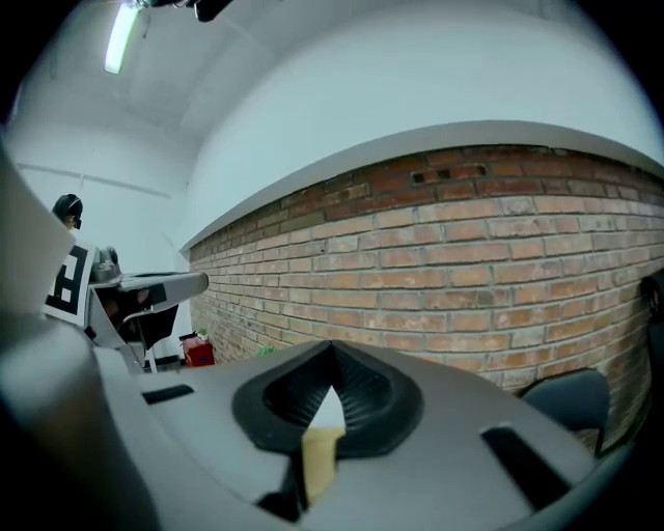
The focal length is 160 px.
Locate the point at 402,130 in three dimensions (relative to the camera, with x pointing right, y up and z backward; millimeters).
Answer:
(162, 312, -281)

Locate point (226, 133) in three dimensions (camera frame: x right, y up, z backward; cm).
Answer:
(-86.3, 107.1, -91.1)

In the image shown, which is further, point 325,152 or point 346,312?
point 346,312

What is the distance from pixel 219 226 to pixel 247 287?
0.474 meters

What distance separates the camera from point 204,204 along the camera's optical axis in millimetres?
901

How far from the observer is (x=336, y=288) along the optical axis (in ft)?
1.650

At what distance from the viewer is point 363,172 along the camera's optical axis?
476mm

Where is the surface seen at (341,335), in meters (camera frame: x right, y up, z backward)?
(0.031, -0.231, -0.479)

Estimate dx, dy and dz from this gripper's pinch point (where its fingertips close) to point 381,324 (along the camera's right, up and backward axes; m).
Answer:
(0.147, -0.119, -0.315)

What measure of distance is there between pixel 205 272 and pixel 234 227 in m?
0.619

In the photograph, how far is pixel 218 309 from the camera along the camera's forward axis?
0.966 m

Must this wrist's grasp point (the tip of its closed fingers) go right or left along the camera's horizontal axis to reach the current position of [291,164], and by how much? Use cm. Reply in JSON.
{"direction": "left", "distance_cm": 12.6}

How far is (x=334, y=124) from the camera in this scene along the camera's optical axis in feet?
1.222

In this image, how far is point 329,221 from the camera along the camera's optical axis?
0.533 m

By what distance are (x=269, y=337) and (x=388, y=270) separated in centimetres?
60.0

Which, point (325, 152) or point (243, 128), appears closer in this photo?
point (325, 152)

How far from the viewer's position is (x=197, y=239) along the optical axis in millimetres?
1084

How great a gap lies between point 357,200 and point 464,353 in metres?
0.540

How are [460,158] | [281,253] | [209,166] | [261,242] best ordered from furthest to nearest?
[209,166]
[261,242]
[281,253]
[460,158]

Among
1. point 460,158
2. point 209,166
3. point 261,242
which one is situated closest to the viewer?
point 460,158

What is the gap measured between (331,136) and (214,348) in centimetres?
158.2

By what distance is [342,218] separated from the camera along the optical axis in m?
0.506

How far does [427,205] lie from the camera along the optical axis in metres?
0.377

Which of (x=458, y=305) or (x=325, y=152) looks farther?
(x=325, y=152)

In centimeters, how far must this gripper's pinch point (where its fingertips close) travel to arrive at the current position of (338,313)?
40.1

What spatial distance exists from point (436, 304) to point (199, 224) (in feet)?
4.666

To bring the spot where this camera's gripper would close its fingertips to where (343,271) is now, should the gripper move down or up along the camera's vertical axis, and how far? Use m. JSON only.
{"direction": "up", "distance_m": 0.030}
